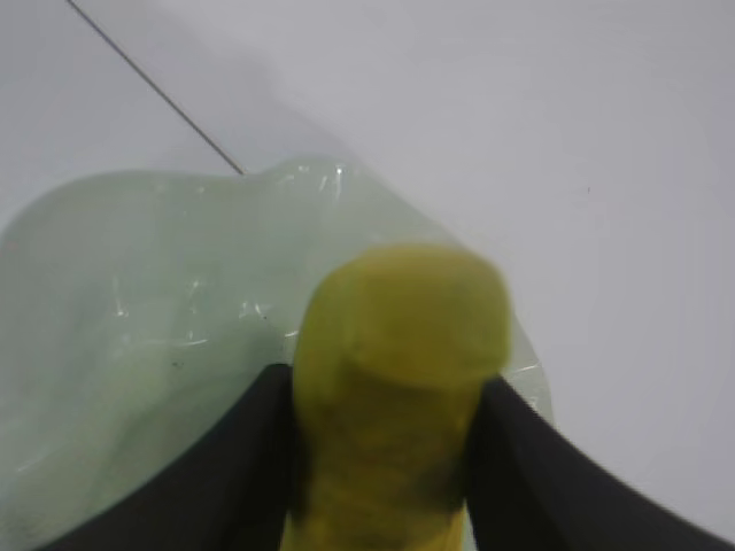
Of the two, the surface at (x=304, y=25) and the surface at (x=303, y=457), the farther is the surface at (x=304, y=25).
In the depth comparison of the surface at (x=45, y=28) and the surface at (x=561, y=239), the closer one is the surface at (x=45, y=28).
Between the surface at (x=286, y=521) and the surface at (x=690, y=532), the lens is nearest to the surface at (x=690, y=532).
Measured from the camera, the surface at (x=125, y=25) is 191 mm away.
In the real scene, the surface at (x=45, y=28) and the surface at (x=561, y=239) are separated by 277 mm, point to point.
